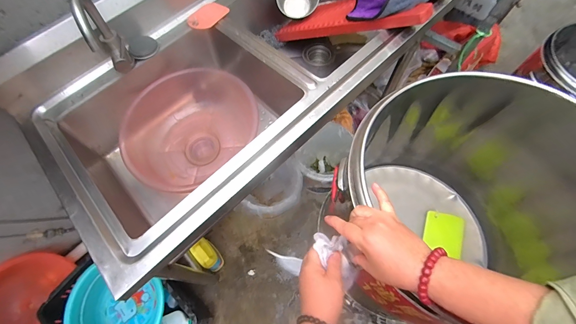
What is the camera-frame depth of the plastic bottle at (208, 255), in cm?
114.7
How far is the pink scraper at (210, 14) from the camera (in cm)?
83.4
